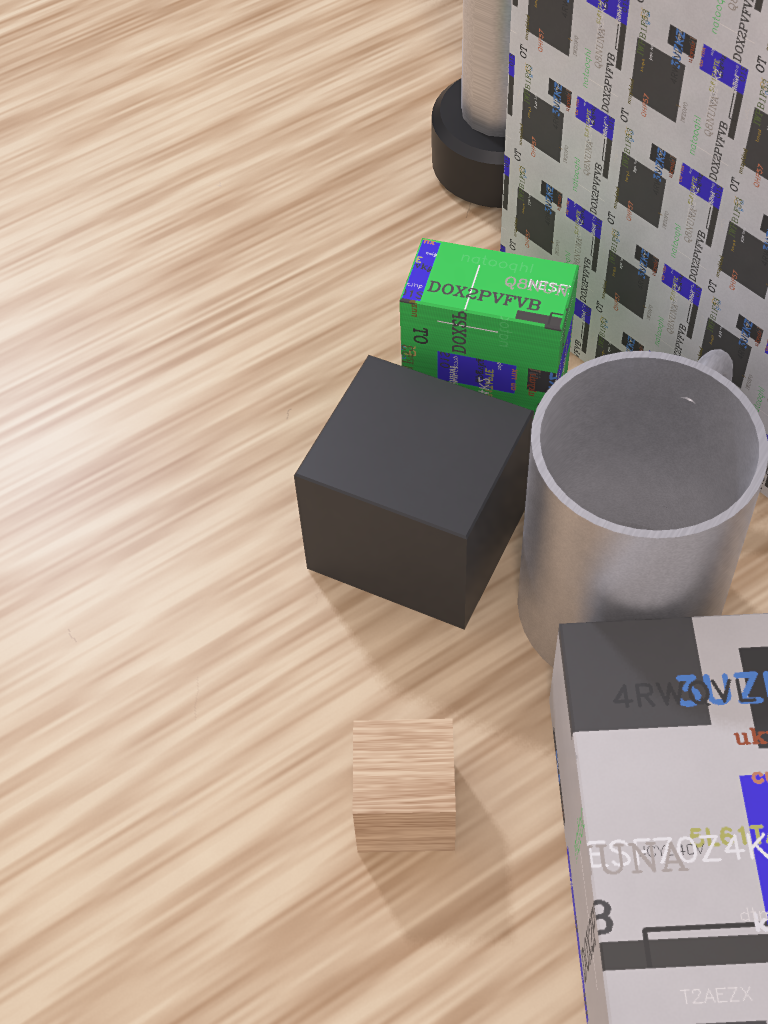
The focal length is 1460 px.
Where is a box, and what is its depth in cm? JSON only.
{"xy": [488, 320], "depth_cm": 54.9}
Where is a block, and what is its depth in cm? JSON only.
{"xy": [404, 785], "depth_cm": 49.8}
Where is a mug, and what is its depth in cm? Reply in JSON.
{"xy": [637, 474], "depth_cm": 56.6}
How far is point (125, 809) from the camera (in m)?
0.53
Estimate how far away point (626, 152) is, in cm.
54.0
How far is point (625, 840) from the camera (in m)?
0.46
